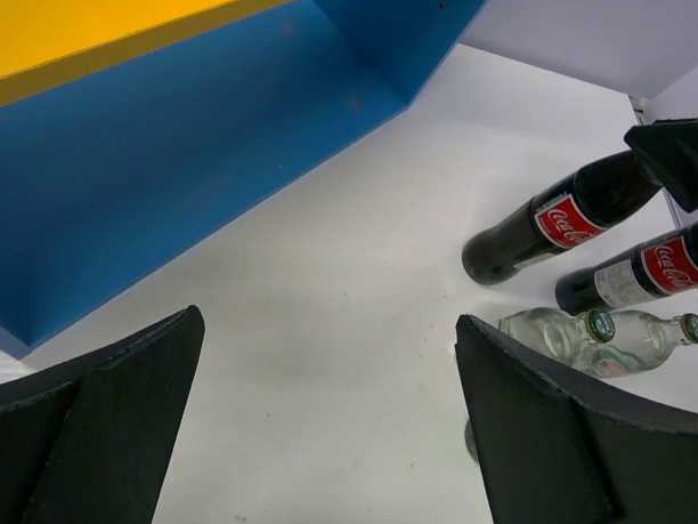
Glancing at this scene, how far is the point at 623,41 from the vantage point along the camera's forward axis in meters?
0.733

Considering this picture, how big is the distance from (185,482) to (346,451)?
0.141 meters

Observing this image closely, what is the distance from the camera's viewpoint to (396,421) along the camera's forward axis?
43.9 cm

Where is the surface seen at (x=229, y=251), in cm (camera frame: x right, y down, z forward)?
(-11.7, -1.0, 43.7)

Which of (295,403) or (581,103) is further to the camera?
(581,103)

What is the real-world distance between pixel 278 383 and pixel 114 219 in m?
0.210

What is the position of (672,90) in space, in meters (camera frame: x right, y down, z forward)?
(0.607, -0.321, 0.840)

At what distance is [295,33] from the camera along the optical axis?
0.561m

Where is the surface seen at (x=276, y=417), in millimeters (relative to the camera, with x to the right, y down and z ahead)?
(-65, 140, 398)

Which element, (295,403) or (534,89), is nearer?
(295,403)

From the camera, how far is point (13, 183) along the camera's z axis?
1.240 ft

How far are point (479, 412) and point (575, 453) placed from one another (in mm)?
51

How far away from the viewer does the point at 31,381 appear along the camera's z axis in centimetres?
8.5

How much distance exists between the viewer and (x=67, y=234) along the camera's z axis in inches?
14.96

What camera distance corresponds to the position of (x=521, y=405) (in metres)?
0.094

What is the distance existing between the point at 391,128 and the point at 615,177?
0.279m

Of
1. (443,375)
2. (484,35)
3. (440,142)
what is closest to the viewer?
(443,375)

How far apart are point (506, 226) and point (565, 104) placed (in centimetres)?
38.6

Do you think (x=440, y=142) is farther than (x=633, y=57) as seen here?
No

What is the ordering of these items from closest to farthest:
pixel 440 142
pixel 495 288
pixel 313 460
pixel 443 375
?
pixel 313 460 < pixel 443 375 < pixel 495 288 < pixel 440 142

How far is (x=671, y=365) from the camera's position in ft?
2.029

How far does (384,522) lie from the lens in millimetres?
401

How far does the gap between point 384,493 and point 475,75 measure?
1.926 feet
